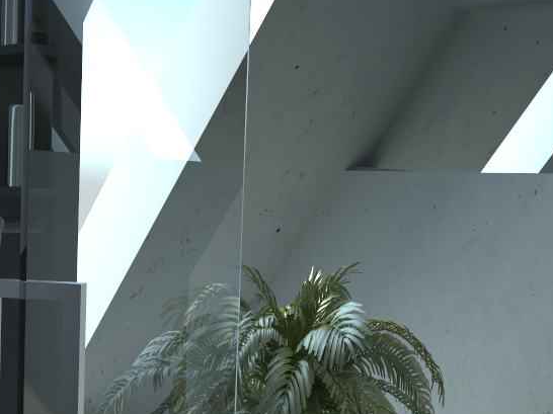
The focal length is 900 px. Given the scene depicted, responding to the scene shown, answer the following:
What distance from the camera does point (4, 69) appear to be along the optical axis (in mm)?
2075

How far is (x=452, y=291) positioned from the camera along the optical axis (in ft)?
12.0

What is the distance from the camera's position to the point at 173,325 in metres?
1.14

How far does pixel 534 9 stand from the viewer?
141 inches

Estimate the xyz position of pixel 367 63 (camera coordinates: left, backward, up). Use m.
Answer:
(-0.37, -3.64, 0.58)

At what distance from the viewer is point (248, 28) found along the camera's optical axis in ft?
5.38

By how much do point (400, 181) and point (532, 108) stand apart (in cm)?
63

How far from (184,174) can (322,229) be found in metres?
2.98

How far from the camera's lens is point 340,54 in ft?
11.5

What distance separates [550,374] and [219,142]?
7.83ft

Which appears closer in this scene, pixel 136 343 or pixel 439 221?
pixel 136 343

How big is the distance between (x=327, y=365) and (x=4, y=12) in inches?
60.7

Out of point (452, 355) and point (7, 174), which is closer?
point (7, 174)

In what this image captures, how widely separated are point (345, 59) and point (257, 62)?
448 mm

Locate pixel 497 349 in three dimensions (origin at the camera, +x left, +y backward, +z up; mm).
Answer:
(-884, -3514, -570)

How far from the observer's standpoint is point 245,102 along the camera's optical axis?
1.64m

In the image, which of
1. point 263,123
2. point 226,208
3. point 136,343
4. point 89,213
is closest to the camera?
point 89,213

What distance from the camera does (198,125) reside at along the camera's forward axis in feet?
4.07

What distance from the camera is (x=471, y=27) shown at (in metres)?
3.78

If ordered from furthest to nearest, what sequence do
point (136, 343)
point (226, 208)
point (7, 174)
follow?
1. point (7, 174)
2. point (226, 208)
3. point (136, 343)

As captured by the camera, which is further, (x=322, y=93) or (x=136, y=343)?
(x=322, y=93)

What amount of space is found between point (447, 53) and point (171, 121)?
9.66ft

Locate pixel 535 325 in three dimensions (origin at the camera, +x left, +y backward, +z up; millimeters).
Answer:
(-1005, -3410, -459)
